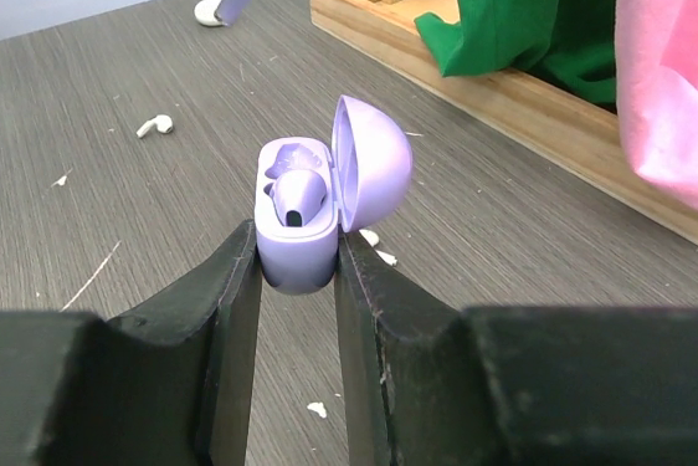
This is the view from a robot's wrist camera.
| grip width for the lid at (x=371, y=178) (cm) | 2.0 |
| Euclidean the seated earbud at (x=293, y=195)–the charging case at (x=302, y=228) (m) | 0.008 |
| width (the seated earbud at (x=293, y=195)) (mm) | 13 |
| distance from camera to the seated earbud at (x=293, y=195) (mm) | 115 |
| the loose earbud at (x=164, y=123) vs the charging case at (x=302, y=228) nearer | charging case |
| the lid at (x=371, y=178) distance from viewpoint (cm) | 11.0 |
